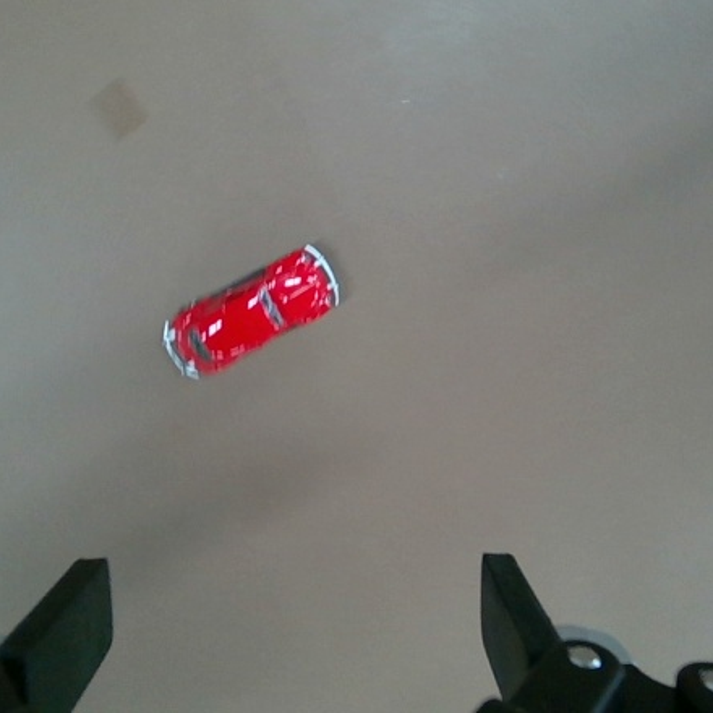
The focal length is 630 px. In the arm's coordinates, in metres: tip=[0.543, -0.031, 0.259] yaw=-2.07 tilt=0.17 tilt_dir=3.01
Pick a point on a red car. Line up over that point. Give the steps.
Red car: pixel (286, 295)
Where the gripper would land: (299, 328)
Offset right in the image: about -0.008 m
Offset up in the image: about 0.027 m
Image right, in the arm's axes = (cos(yaw), sin(yaw)) = (cos(-2.07), sin(-2.07)) = (-0.479, -0.878)
Image up, in the arm's axes = (-sin(yaw), cos(yaw)) = (0.878, -0.479)
Move = offset right * image right + offset up * image up = -0.008 * (-0.479, -0.878) + 0.027 * (0.878, -0.479) = (0.028, -0.006) m
New position = tip + move = (0.543, -0.031) + (0.028, -0.006) = (0.571, -0.037) m
Distance to move = sqrt(0.028^2 + (-0.006)^2) = 0.029 m
Lined up already (within 0.02 m)? 0.029 >= 0.02, so no
